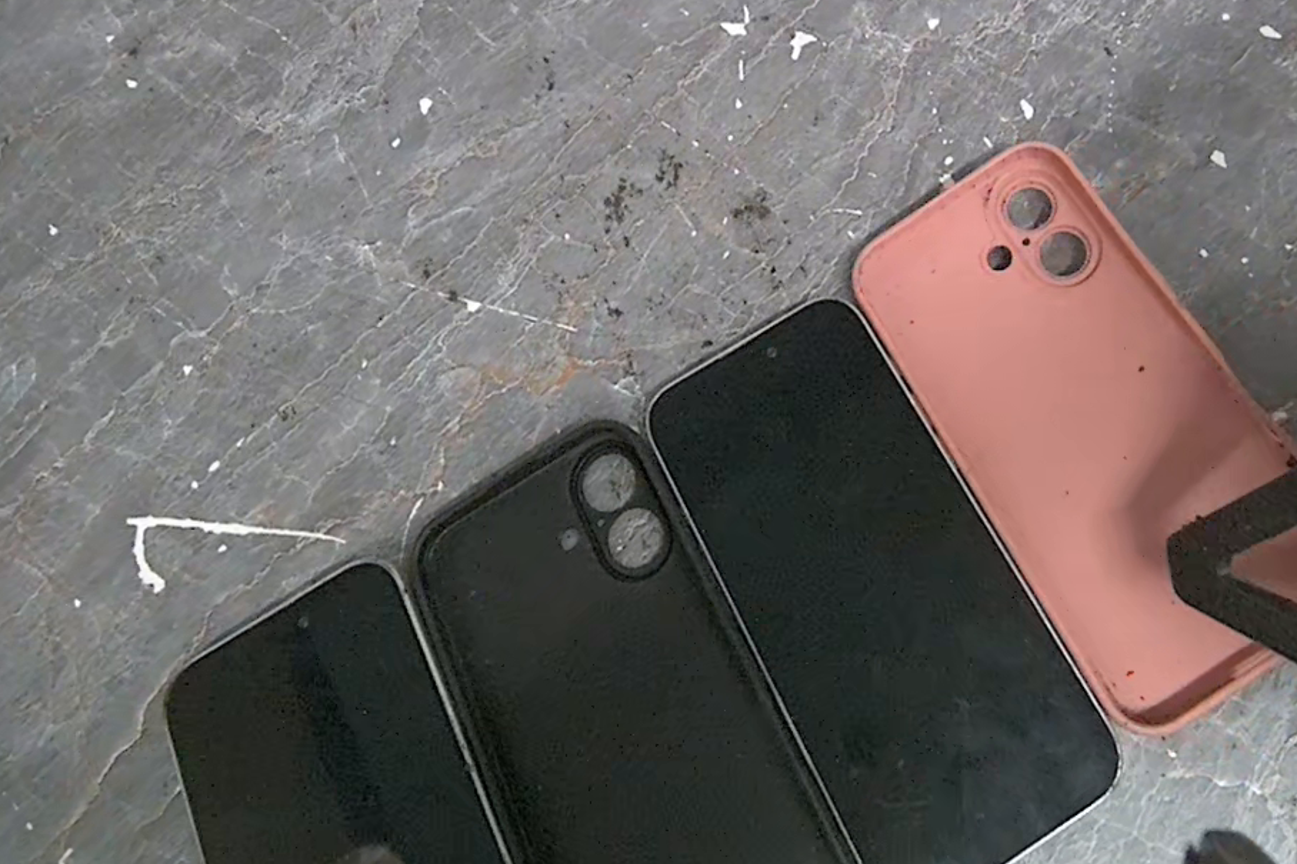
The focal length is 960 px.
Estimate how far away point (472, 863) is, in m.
0.247
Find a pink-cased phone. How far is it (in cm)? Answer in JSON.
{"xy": [1094, 416], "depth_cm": 27.8}
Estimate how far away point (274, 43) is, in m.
0.354
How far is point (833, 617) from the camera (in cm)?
26.3
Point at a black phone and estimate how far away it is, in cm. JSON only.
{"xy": [952, 724], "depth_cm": 25.1}
